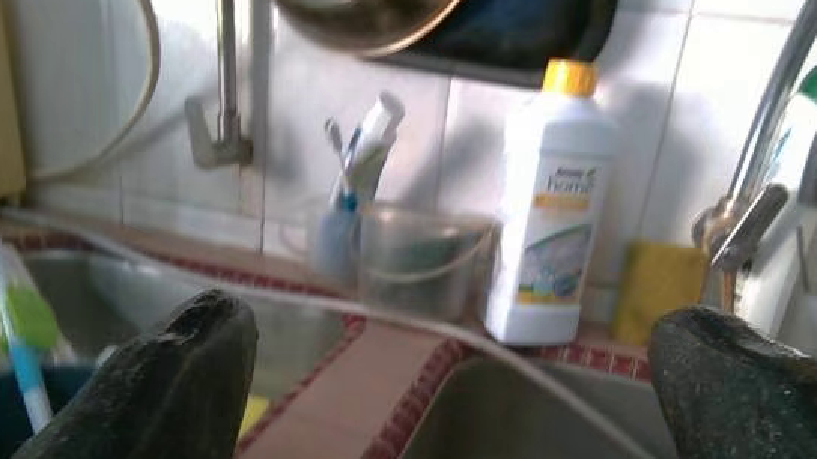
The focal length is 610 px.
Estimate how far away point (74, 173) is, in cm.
72.2
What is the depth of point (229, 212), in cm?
67.6
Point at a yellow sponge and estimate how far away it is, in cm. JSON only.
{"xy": [662, 273], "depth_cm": 52.0}
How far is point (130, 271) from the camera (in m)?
0.63
